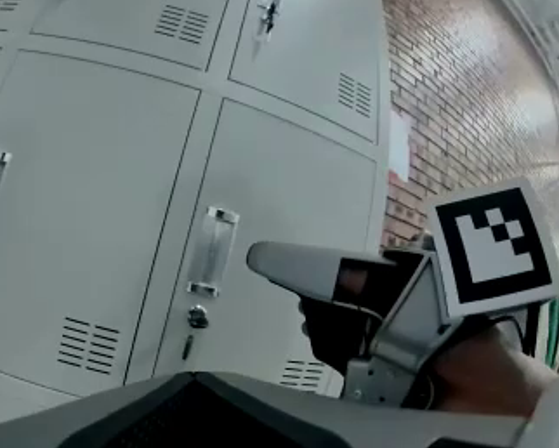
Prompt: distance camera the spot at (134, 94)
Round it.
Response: Approximately 27 centimeters.

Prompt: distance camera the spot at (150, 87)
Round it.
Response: Approximately 28 centimeters.

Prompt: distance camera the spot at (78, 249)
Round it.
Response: Approximately 23 centimeters.

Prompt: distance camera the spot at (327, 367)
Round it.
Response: Approximately 37 centimeters.

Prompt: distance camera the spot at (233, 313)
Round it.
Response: Approximately 31 centimeters.

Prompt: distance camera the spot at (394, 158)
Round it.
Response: Approximately 109 centimeters.

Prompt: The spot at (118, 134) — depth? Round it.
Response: Approximately 26 centimeters.

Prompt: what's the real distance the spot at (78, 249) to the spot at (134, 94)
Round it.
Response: Approximately 20 centimeters.

